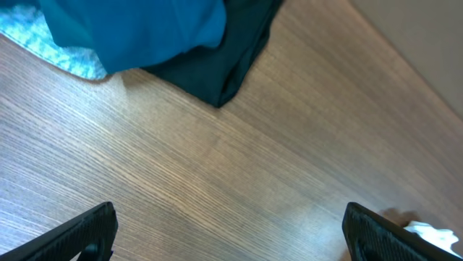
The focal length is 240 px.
<question>what depth is the black garment at (x=206, y=71) at
Measure in cm.</question>
<answer>~24.2 cm</answer>
<question>Before grasping the black garment at (x=206, y=71), what lateral and vertical alignment move is needed (cm)?</question>
<answer>Left 2.6 cm, up 2.1 cm</answer>
